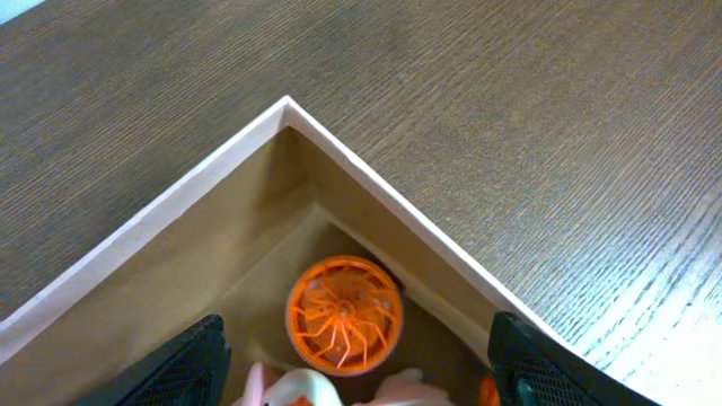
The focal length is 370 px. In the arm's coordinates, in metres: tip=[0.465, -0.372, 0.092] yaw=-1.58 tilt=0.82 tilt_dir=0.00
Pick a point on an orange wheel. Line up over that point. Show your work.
Orange wheel: pixel (344, 311)
Where the gripper would land: (360, 337)
Error right in the image ≈ -0.007 m
Error up in the image ≈ 0.011 m
Image right, in the arm's axes = (cos(yaw), sin(yaw)) = (cos(-1.58), sin(-1.58)) = (-0.009, -1.000)
Image up, in the arm's axes = (-sin(yaw), cos(yaw)) = (1.000, -0.009)
Move = error right × image right + error up × image up = -0.007 × (-0.009, -1.000) + 0.011 × (1.000, -0.009) = (0.011, 0.007) m
Target = tip + move = (0.465, -0.372) + (0.011, 0.007) = (0.476, -0.365) m
Length of the move = √(0.011² + 0.007²) = 0.013 m
Lined up before moving (within 0.02 m)? 0.013 < 0.02, so yes
